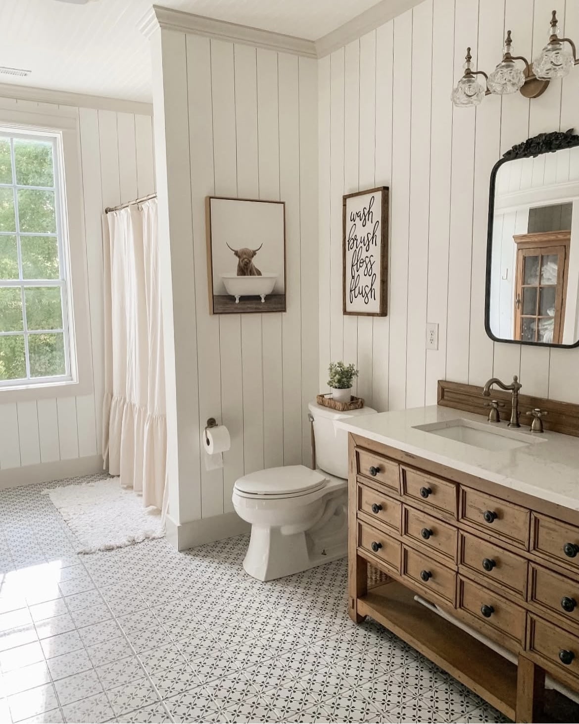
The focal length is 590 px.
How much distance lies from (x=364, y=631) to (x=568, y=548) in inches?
42.5

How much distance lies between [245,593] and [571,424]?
5.01 feet

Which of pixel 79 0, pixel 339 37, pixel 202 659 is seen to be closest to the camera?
pixel 202 659

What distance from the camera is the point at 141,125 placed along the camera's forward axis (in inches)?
165

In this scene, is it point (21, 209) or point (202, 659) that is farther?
point (21, 209)

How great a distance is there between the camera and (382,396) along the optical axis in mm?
2975

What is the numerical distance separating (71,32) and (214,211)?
3.75 feet

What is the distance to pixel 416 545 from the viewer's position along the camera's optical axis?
2027mm

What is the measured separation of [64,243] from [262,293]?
5.68 ft

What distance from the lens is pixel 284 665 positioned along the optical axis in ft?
6.91

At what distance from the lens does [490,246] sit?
2307mm

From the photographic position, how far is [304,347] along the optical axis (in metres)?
3.39

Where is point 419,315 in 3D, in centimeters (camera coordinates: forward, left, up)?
(269, -59, 21)

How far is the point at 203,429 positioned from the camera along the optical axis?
3070mm

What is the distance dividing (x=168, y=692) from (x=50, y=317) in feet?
9.29

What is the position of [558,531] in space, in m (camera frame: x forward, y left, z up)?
(1.54, -0.70, -0.44)

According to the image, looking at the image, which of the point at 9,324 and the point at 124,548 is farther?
the point at 9,324

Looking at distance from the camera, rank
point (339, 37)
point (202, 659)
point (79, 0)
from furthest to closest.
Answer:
1. point (339, 37)
2. point (79, 0)
3. point (202, 659)

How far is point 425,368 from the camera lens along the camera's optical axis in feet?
8.82

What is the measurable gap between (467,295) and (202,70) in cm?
170

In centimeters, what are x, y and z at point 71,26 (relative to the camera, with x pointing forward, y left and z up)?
(290, 107, 164)

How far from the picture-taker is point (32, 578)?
2.76 metres

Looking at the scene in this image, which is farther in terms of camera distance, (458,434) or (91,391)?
(91,391)
